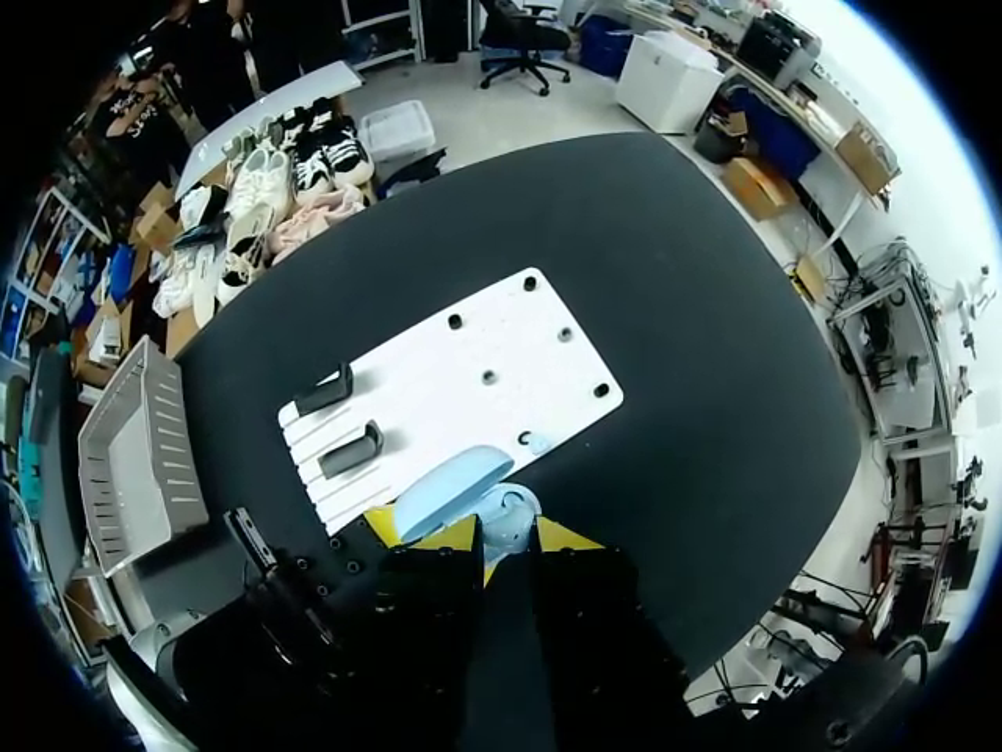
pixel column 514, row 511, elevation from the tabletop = 15.6 cm
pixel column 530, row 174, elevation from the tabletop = 0.0 cm
